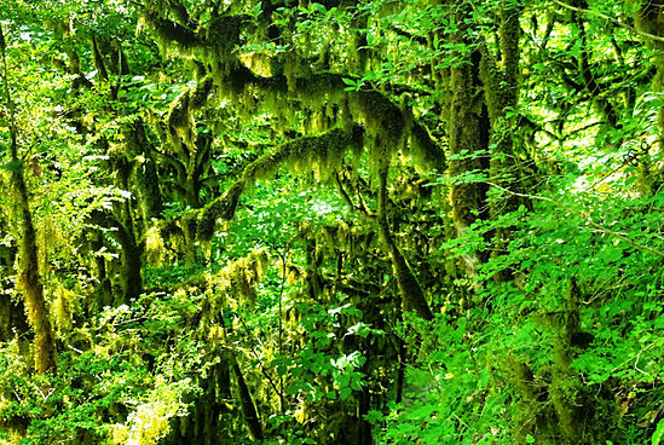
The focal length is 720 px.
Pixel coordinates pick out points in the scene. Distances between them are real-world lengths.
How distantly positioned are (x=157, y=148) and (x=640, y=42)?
615 centimetres

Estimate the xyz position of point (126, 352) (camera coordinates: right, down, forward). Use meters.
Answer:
(-2.02, 1.28, 6.99)

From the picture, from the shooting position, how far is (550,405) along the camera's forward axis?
406 cm

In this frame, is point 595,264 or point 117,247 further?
point 117,247

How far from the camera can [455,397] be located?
15.9 feet

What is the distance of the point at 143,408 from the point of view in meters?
6.05

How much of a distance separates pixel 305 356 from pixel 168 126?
10.7 feet

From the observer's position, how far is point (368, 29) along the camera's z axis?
21.1 ft

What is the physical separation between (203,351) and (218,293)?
2.29 ft

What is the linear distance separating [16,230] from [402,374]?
5677 millimetres

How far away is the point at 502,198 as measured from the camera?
4.35m

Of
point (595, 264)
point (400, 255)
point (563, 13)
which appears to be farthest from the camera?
point (400, 255)

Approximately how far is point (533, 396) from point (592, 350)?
0.52 m

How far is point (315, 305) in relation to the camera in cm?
917

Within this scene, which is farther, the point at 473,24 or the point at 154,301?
the point at 154,301

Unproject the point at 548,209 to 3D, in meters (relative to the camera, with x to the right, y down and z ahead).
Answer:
(1.16, -0.07, 3.92)

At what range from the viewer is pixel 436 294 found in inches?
368

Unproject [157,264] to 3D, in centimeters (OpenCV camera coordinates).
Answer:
(-202, 49, 828)

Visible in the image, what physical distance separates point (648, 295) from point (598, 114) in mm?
3690

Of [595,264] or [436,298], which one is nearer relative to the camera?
[595,264]

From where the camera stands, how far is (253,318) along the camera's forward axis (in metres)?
9.77

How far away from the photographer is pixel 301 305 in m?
9.20

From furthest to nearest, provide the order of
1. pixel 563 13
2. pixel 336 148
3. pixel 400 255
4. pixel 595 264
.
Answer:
1. pixel 400 255
2. pixel 336 148
3. pixel 563 13
4. pixel 595 264
